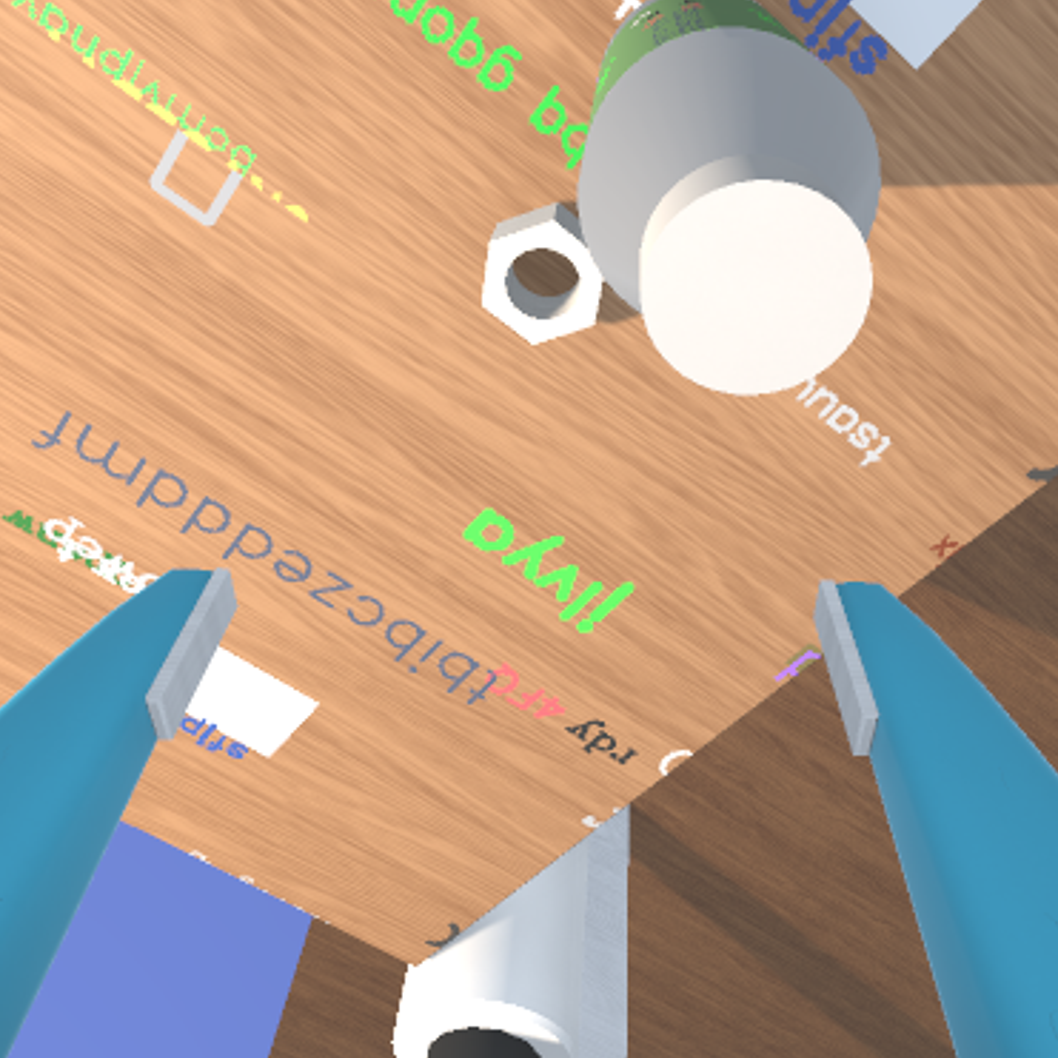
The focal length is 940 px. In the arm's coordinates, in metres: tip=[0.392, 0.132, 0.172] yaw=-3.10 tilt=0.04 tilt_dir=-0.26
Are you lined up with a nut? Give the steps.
Nut: pixel (534, 306)
Going straight down, the gripper lands at: (573, 280)
Offset right in the picture ≈ -0.010 m
Offset up in the picture ≈ -0.006 m
Picture right, in the arm's axes = (cos(yaw), sin(yaw)) = (cos(-3.10), sin(-3.10)) = (-0.999, -0.042)
Picture up, in the arm's axes = (-sin(yaw), cos(yaw)) = (0.042, -0.999)
Move = offset right × picture right + offset up × picture up = -0.010 × (-0.999, -0.042) + (-0.006) × (0.042, -0.999) = (0.010, 0.006) m
New position = tip + move = (0.392, 0.132) + (0.010, 0.006) = (0.402, 0.138) m
Distance to move = √(0.010² + 0.006²) = 0.012 m
Lined up (within 0.02 m)? 0.012 < 0.02, so yes
